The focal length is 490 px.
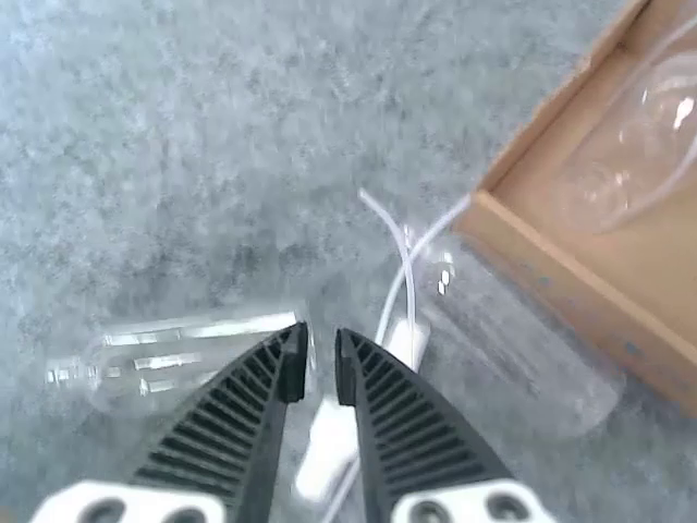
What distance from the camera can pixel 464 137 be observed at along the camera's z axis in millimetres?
280

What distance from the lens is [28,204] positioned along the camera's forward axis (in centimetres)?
26.6

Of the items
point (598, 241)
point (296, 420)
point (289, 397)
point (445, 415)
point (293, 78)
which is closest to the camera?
point (445, 415)

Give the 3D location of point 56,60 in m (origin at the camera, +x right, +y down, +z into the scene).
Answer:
(-0.184, -0.122, 0.298)

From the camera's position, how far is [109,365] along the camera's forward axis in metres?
0.24

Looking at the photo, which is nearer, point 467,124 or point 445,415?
point 445,415

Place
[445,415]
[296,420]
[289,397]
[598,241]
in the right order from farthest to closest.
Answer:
[598,241] → [296,420] → [289,397] → [445,415]

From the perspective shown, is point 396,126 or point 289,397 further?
point 396,126

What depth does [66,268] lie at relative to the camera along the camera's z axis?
0.833 ft

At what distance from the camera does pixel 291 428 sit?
0.23m

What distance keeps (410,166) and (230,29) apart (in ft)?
0.47

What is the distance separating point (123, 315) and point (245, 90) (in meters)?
0.14

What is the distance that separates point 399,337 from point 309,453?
0.223 ft

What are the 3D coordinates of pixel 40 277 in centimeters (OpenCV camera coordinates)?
(-16.3, 0.8, 25.3)

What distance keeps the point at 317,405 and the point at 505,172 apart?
6.07 inches

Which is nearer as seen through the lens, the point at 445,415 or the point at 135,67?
the point at 445,415

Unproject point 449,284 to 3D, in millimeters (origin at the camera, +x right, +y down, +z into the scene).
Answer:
(47, 12, 251)

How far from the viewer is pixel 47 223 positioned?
26.2 centimetres

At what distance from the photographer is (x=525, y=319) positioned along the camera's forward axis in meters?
0.24

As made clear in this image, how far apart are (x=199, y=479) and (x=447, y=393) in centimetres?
16.8

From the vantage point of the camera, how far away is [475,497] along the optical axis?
76 mm

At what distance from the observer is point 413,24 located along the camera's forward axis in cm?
30.7

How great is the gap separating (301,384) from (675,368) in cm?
16.1
